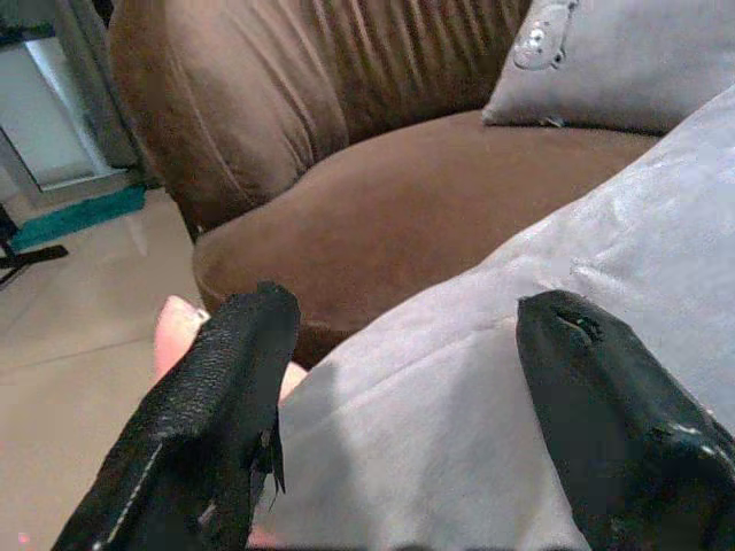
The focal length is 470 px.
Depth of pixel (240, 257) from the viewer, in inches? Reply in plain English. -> Looking through the camera, pixel (240, 257) is about 20.1 in away.
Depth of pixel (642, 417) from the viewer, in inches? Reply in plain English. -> Looking through the camera, pixel (642, 417) is about 2.5 in away.
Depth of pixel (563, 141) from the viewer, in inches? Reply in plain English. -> Looking through the camera, pixel (563, 141) is about 20.6 in away.
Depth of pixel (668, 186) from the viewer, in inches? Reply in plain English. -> Looking through the camera, pixel (668, 186) is about 5.4 in away.
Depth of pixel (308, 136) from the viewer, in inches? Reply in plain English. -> Looking through the camera, pixel (308, 136) is about 28.3 in away.
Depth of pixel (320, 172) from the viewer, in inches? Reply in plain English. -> Looking through the camera, pixel (320, 172) is about 26.0 in away.
